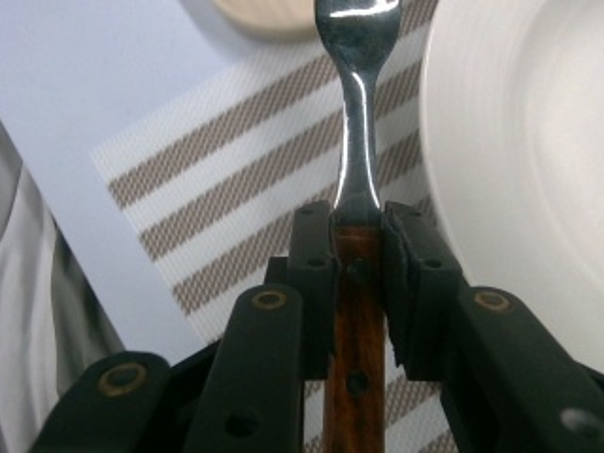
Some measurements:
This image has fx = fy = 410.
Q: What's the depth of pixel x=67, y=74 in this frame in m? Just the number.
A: 0.160
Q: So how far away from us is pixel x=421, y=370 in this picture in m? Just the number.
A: 0.078
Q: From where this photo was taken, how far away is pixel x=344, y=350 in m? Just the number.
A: 0.092
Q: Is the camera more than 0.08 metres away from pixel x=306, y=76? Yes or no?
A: Yes.
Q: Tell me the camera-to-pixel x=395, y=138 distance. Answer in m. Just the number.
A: 0.148
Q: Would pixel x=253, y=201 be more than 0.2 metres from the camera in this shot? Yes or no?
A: No.
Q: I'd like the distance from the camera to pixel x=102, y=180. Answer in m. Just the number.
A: 0.153
